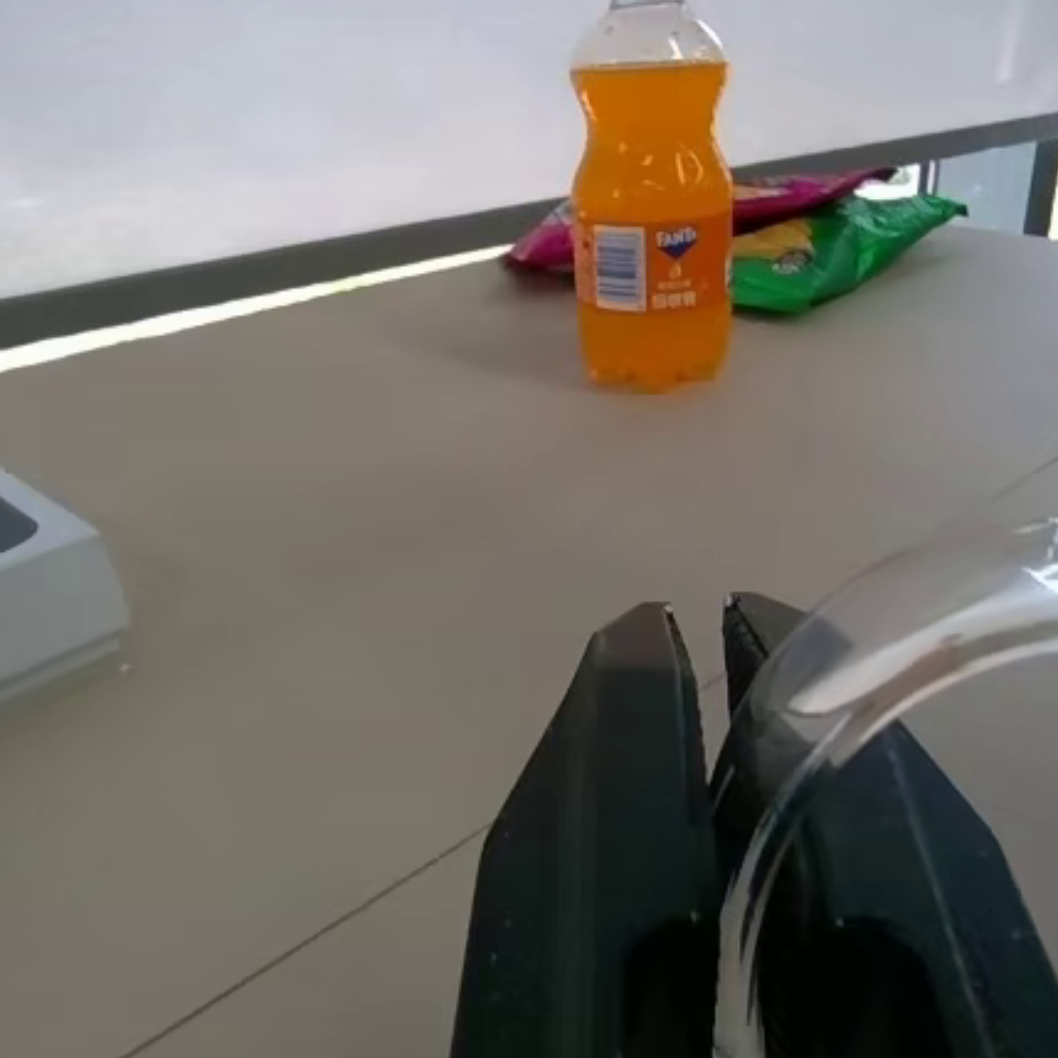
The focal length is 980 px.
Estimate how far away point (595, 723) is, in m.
0.073
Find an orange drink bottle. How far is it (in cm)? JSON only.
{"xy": [654, 186], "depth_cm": 36.5}
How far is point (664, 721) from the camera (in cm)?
7.2
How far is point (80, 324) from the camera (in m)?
0.600
